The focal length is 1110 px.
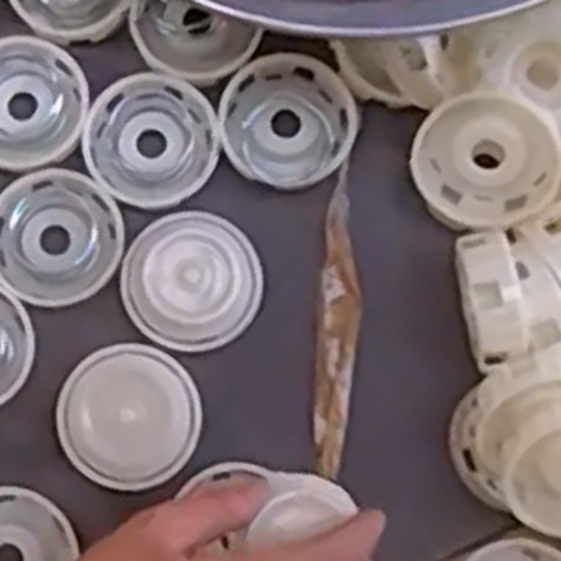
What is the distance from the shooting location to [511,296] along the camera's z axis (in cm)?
46.9

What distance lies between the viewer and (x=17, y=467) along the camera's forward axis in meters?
0.481

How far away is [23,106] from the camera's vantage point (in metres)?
0.509

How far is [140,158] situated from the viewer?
0.510 metres

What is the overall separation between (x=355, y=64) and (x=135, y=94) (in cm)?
10.2

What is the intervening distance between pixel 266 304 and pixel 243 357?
0.092 feet

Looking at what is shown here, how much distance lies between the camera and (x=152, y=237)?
48.8 cm

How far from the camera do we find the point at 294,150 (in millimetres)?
516

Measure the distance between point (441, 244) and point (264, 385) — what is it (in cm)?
10.7

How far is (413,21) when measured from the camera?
16.57 inches

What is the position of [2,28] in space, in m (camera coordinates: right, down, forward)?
(-0.134, -0.122, 0.519)

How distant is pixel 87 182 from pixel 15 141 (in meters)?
0.039

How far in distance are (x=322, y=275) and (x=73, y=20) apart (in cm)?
17.0

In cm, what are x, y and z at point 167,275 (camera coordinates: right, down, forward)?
(-5.0, -0.2, 48.6)

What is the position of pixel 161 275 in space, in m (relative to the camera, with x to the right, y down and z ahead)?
(-0.053, -0.002, 0.486)

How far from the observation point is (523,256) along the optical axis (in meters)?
0.476

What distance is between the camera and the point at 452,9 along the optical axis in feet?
1.379

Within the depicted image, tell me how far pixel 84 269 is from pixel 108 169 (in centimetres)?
4.9
